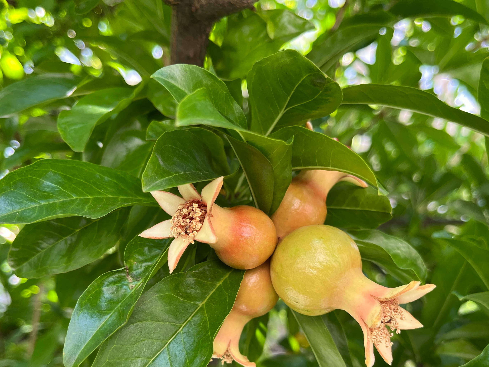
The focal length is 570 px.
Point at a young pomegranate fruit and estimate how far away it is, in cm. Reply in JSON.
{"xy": [340, 285], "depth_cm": 19.4}
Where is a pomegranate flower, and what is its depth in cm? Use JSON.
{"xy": [185, 218], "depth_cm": 18.8}
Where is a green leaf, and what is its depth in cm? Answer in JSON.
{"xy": [152, 355], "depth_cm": 18.8}
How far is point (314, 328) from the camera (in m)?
0.223
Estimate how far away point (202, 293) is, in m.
0.197
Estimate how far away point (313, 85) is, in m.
0.189
